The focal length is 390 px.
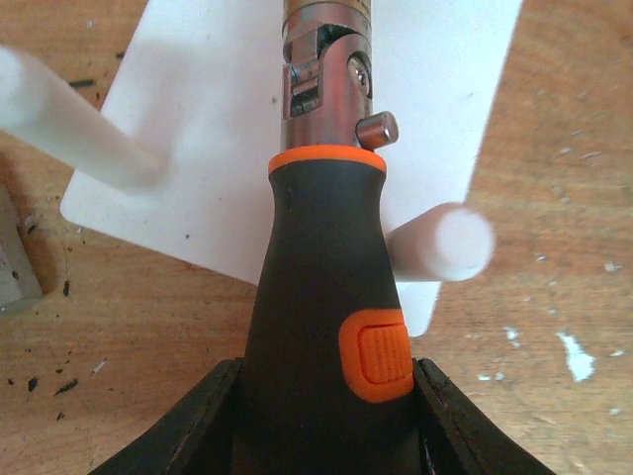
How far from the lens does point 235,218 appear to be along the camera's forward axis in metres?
0.120

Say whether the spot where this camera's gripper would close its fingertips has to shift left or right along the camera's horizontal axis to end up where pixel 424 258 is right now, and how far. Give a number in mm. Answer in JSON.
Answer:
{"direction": "right", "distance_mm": 16}

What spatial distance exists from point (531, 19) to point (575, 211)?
0.078 meters

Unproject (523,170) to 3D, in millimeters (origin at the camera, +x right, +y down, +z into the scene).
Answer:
(75, -27, 144)

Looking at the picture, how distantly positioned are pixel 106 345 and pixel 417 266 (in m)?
0.111

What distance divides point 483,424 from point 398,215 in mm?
73

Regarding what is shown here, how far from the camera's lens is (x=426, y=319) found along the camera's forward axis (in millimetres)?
120

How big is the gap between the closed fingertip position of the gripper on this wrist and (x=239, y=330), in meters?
0.046

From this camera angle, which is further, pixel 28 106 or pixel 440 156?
pixel 440 156

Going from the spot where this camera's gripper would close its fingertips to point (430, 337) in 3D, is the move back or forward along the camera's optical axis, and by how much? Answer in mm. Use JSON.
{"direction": "forward", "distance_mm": 40}

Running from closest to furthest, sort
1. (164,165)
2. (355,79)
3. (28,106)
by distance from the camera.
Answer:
(28,106), (355,79), (164,165)

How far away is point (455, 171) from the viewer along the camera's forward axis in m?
0.126

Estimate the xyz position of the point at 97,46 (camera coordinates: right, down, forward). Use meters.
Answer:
(-0.082, -0.071, 0.138)

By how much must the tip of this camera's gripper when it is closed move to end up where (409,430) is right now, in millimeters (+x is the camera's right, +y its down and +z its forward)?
(15, 1, -25)

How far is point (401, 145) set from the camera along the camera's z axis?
0.126 meters

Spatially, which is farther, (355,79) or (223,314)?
(223,314)

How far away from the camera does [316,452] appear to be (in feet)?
0.205

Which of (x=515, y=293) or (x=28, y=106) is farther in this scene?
(x=515, y=293)

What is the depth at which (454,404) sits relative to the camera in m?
0.067

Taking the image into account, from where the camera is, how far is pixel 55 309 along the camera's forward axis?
0.128 m

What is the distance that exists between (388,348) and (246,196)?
7.1 centimetres

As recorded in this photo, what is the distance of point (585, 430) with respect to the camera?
135 mm

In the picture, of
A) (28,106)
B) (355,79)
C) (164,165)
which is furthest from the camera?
(164,165)

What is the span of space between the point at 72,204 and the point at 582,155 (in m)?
0.180

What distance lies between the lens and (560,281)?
140 millimetres

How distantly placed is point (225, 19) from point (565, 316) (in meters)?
0.158

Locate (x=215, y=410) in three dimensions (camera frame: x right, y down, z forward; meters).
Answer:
(-0.019, 0.030, 0.069)
